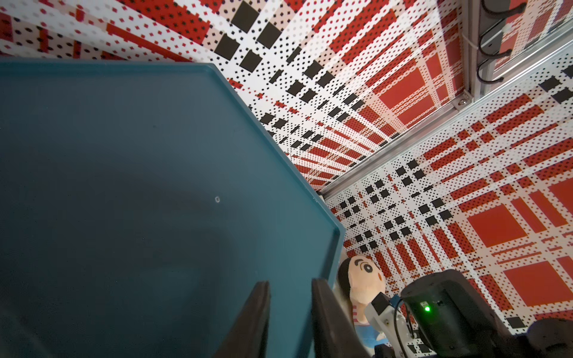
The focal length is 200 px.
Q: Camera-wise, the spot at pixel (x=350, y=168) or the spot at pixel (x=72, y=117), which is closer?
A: It looks like the spot at pixel (x=72, y=117) is nearer.
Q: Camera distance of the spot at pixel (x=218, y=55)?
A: It's 214 mm away.
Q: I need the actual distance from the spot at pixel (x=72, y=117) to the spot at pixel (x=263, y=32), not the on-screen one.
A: It comes to 179 mm.
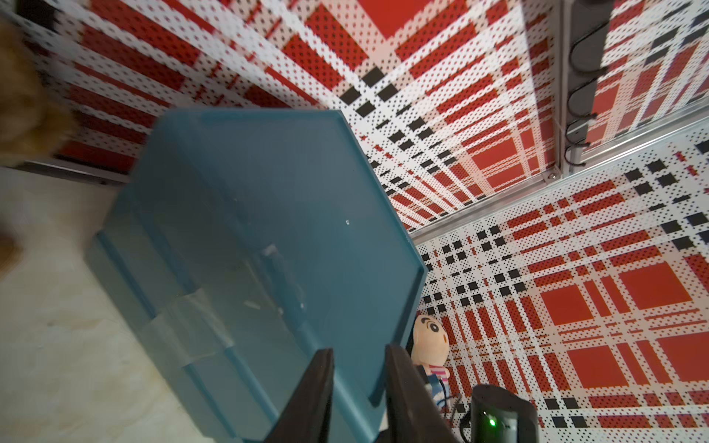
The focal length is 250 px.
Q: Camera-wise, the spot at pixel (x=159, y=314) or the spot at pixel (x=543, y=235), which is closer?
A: It looks like the spot at pixel (x=159, y=314) is nearer.
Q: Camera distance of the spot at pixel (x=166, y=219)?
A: It's 156 mm away.
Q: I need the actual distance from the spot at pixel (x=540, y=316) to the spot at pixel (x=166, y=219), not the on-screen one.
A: It comes to 711 mm.
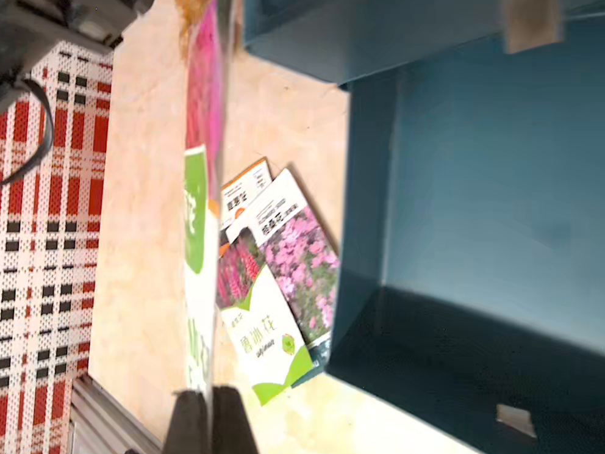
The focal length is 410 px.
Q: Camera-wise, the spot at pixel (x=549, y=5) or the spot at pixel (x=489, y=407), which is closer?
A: It looks like the spot at pixel (x=549, y=5) is nearer.
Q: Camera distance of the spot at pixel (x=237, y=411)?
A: It's 87 mm away.
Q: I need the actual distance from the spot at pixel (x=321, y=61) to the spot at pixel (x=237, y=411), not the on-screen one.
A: It comes to 151 mm.
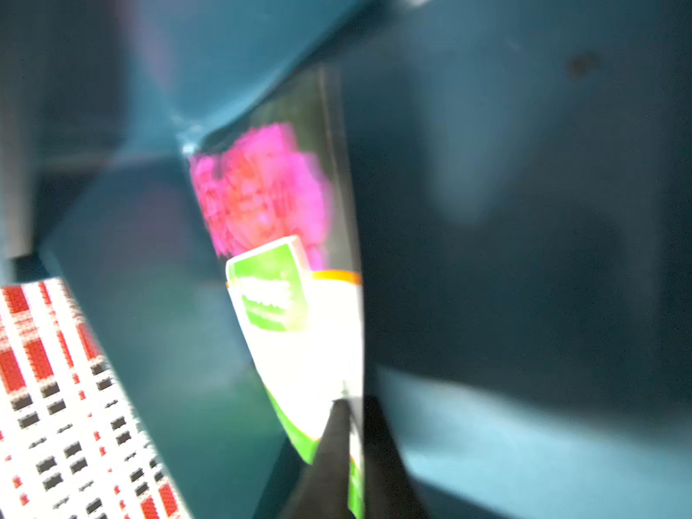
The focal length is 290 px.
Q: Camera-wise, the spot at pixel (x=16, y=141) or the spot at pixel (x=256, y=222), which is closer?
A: It looks like the spot at pixel (x=16, y=141) is nearer.
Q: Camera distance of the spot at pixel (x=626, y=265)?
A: It's 62 mm away.
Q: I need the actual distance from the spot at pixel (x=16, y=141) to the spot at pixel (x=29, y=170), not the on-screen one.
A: It comes to 13 mm.
